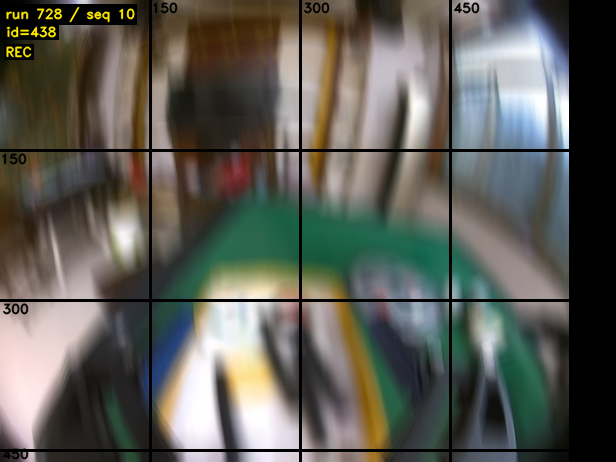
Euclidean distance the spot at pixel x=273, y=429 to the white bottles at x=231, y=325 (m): 0.13
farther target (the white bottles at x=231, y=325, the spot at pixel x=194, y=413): white bottles at x=231, y=325
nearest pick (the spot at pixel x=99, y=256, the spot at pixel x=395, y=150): spot at pixel x=99, y=256
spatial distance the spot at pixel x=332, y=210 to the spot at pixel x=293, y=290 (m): 0.49
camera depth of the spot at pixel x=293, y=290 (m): 0.33
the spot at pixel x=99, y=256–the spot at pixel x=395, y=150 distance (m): 2.84
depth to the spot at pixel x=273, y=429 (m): 0.16
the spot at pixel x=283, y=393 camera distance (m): 0.20
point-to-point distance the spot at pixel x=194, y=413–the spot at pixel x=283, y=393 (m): 0.10
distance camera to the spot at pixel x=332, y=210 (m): 0.74
